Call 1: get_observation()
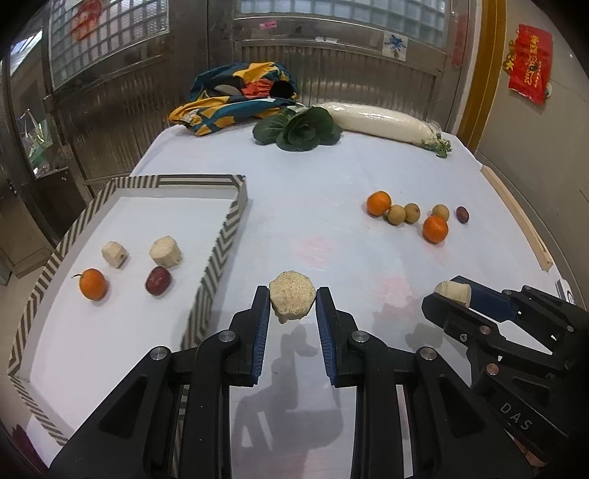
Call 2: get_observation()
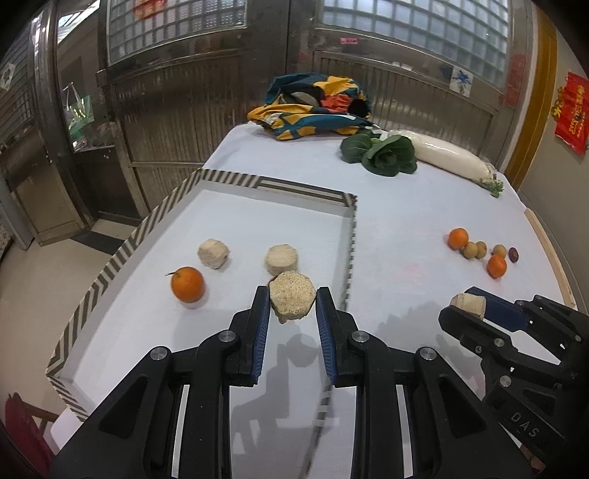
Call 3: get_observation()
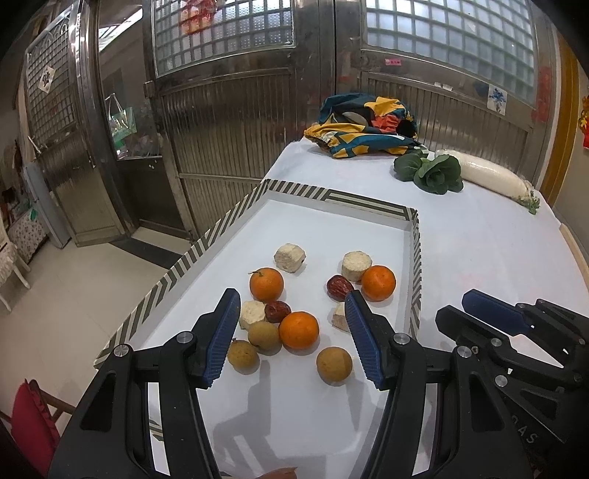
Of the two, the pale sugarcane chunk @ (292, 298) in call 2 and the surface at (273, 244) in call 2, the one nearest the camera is the pale sugarcane chunk @ (292, 298) in call 2.
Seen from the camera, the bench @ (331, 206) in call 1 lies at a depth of 10.9in.
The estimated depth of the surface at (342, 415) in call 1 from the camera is 4.9in.
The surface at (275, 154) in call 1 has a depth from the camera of 14.3in.
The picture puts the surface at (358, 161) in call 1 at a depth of 14.2in.
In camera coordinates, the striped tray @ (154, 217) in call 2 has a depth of 9.1in.
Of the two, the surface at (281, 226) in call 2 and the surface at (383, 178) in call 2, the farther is the surface at (383, 178) in call 2.
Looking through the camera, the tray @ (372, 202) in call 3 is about 11.3in away.
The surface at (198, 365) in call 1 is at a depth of 2.4in.
